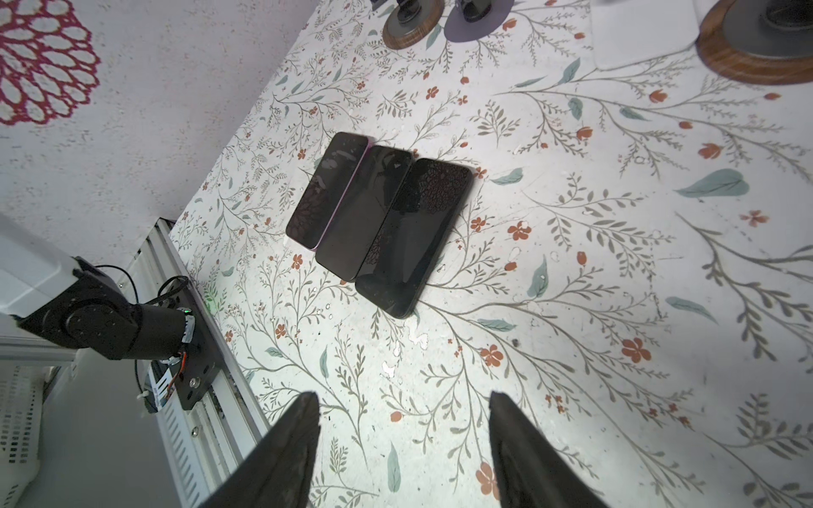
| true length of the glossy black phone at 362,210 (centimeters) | 14.6 |
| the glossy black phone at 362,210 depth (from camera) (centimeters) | 31.5 |
